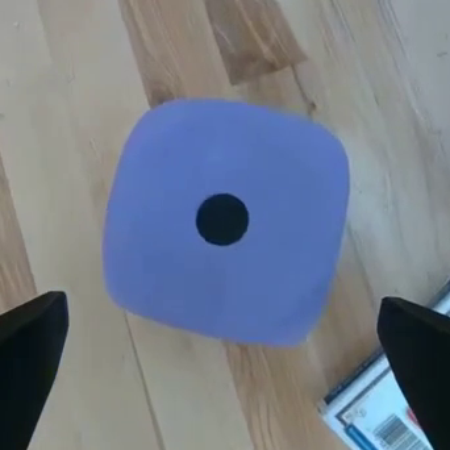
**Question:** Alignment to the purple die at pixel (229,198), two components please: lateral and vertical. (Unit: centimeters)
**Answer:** Right 0.4cm, up 2.0cm

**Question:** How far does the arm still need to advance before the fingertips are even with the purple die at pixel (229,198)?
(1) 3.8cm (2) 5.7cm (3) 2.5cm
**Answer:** 1

